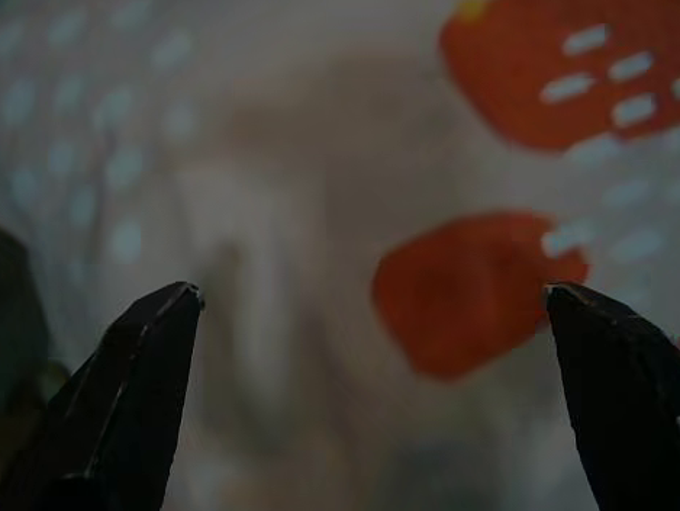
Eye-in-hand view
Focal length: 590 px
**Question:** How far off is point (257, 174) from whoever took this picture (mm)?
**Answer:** 181 mm.

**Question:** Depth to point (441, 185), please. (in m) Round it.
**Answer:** 0.18 m.

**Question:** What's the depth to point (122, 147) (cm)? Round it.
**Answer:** 19 cm.

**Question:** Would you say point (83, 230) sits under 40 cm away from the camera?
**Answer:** Yep.

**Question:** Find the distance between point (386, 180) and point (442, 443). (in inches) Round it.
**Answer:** 3 in.

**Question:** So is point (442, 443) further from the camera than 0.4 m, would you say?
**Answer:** Nope.

